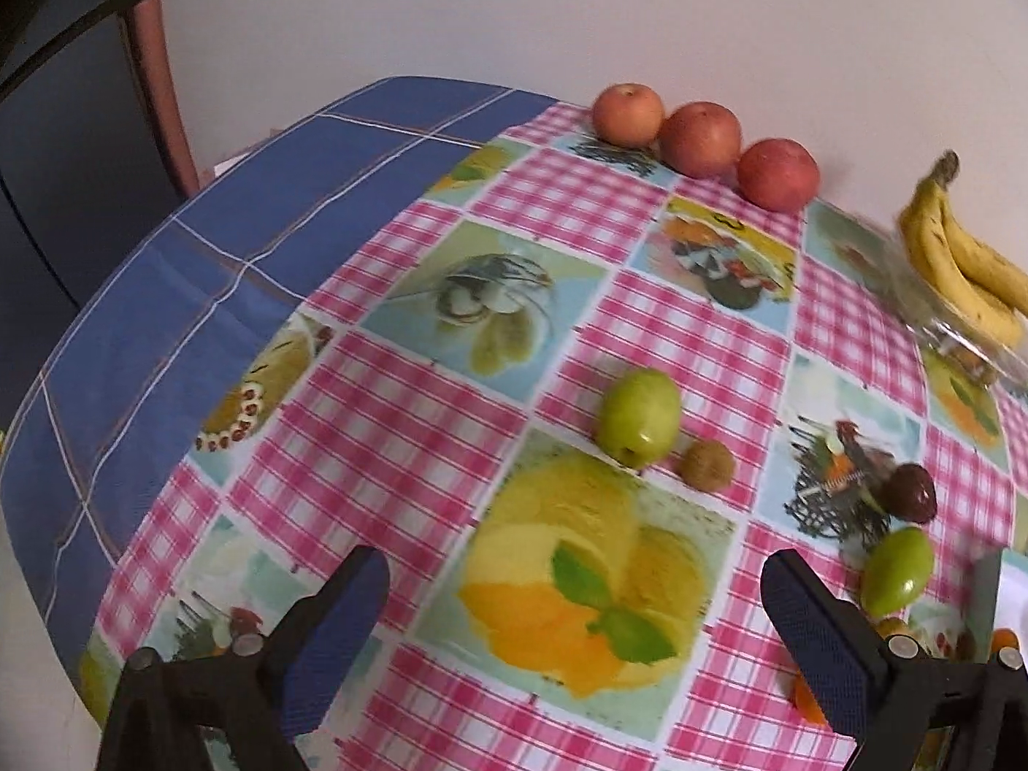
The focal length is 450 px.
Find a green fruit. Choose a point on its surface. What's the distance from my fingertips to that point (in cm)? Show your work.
Where the fingertips would meet: pixel (570, 534), depth ≈ 13.1 cm
Green fruit: pixel (639, 417), depth ≈ 19.0 cm
Ahead = object depth - fingertip depth = 19.0 - 13.1 = 5.9 cm
Right of the fingertips ≈ 2.9 cm
Down from the fingertips ≈ -3.5 cm
Straight-line distance = sqrt(ahead^2 + right^2 + down^2) = sqrt(5.9^2 + 2.9^2 + (-3.5)^2) = 7.4 cm
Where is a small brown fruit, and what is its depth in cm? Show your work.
Position in the image: (708, 464)
Edges: (694, 489), (722, 443)
Size in pixels = sqrt((722 - 694)^2 + (489 - 443)^2) = 54 px
True size ≈ 2.5 cm
Depth = focal length * true size / size in pixels = 450 * 2.5 / 54 = 20.8 cm
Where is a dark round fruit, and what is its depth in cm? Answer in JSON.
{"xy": [911, 492], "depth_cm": 19.6}
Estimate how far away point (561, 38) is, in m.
0.363
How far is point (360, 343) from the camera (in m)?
0.231
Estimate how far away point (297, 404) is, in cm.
20.9
